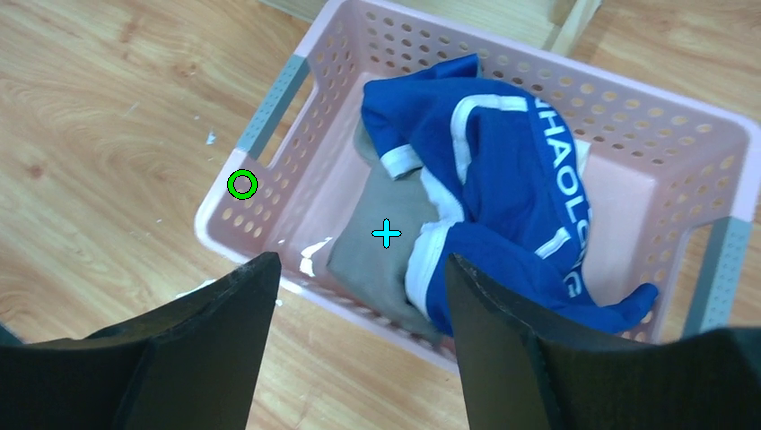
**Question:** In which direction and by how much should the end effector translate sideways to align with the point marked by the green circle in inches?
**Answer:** 3 inches left.

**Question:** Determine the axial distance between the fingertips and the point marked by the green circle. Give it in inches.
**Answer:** 4 inches.

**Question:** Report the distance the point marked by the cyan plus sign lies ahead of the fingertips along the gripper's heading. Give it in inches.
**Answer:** 3 inches.

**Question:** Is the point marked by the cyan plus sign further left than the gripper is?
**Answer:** No.

